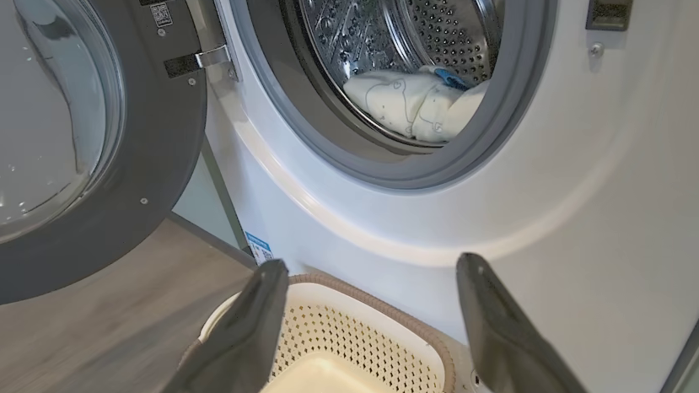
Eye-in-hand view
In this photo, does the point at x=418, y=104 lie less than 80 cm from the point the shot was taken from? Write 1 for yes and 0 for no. 1
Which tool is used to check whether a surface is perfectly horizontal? A spirit level
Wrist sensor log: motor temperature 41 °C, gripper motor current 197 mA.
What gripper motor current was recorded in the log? 197 mA
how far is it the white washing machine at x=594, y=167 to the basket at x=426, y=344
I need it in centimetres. 27.3 cm
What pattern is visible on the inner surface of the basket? The inner surface of the basket has rows of small holes.
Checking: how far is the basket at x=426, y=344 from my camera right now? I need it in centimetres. 44.6 cm
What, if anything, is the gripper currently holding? Nothing
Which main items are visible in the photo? Washing machine, fabric, basket, floor, gripper fingers
